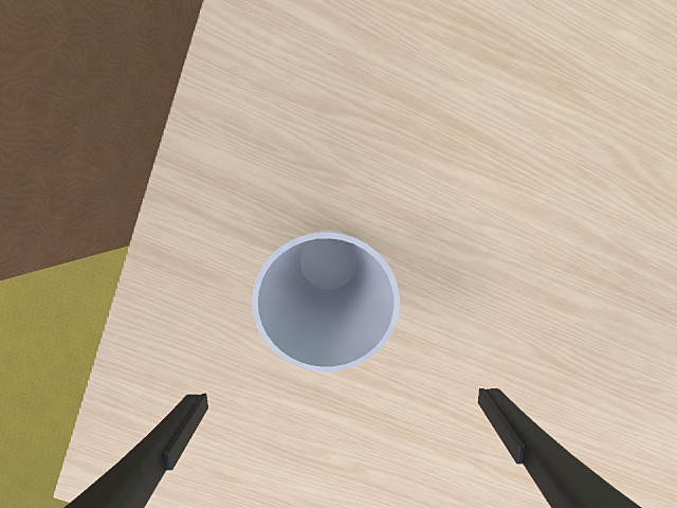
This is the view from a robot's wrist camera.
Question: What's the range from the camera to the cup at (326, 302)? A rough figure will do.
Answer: Looks like 23 cm.

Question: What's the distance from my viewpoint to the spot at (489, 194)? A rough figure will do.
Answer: Depth: 24 cm.

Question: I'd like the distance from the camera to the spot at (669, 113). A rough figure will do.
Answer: Estimated at 23 cm.

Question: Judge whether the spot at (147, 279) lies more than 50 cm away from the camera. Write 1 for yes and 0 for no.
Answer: 0

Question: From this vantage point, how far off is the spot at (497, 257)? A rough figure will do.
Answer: It's roughly 25 cm from the lens.

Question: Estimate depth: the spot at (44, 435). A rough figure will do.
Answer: Depth: 129 cm.

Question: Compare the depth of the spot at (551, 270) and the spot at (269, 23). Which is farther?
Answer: The spot at (551, 270), I'd say.

